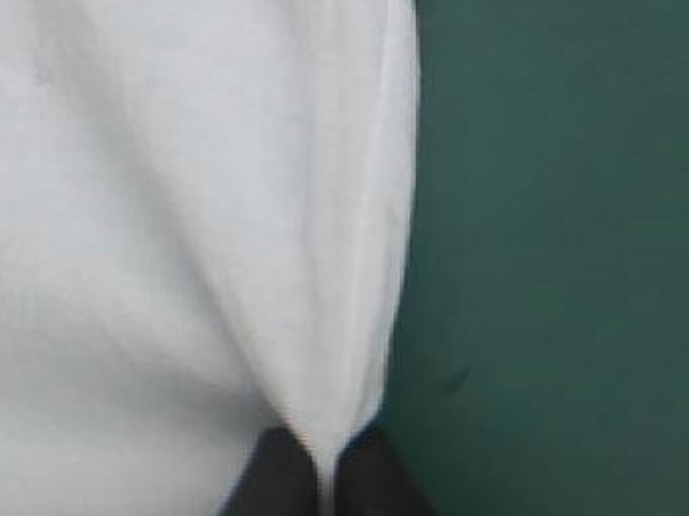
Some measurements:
the spot at pixel (x=495, y=496) depth value: 20 centimetres
depth of the spot at pixel (x=673, y=197): 21 centimetres
the spot at pixel (x=483, y=131) camera range: 22 centimetres
camera depth of the spot at pixel (x=669, y=338): 21 centimetres
the spot at pixel (x=454, y=262) distance from viewpoint: 21 centimetres
the spot at pixel (x=483, y=55) range from camera: 22 centimetres
